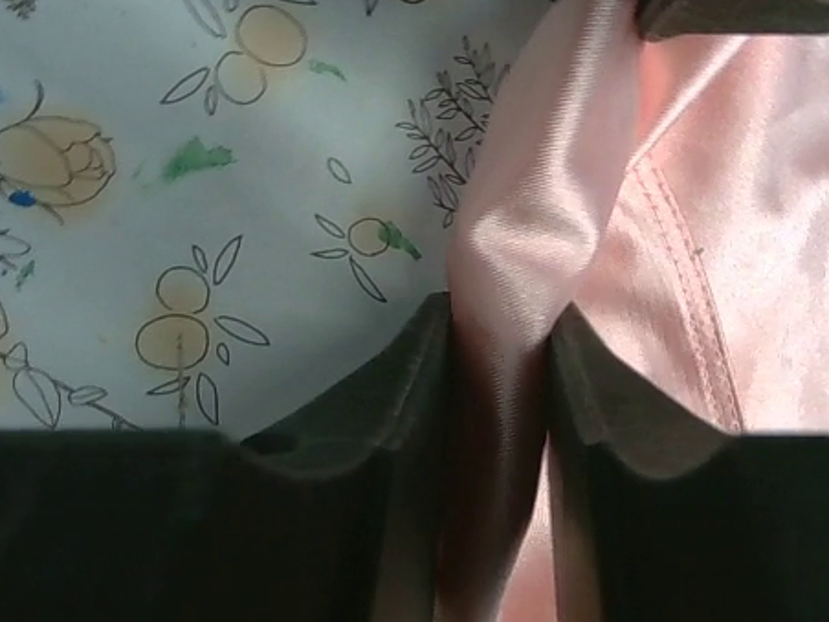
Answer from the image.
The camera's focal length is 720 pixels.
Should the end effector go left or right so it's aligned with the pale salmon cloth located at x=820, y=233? Pretty sure it's right.
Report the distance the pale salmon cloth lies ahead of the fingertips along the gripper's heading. It's 37 millimetres.
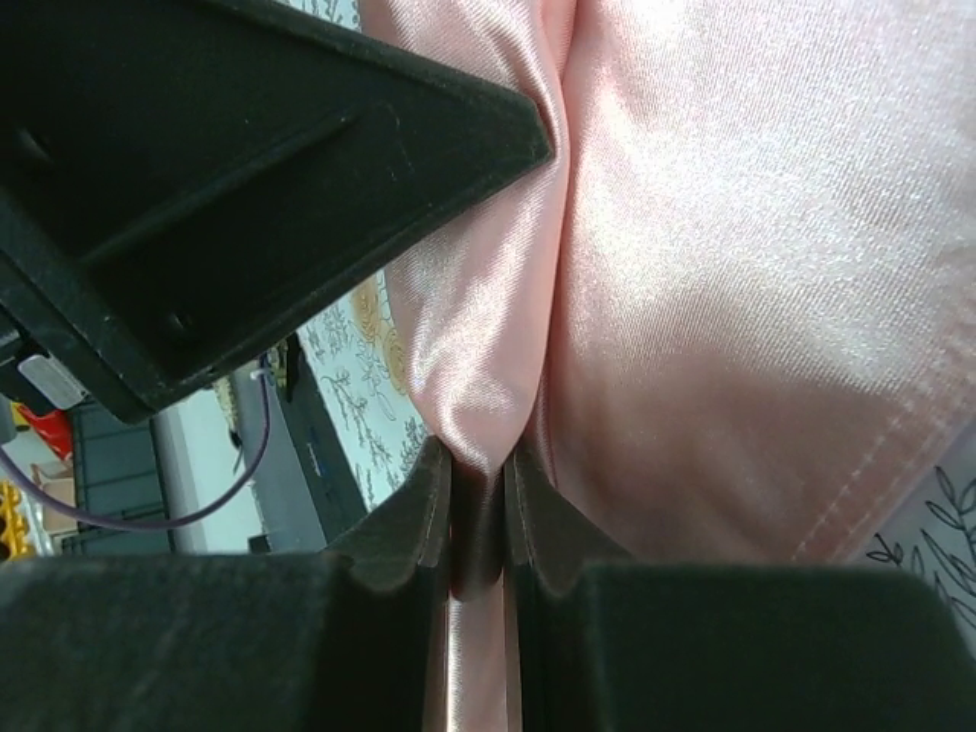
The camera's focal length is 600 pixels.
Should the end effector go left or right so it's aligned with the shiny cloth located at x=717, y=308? Pretty sure it's right.
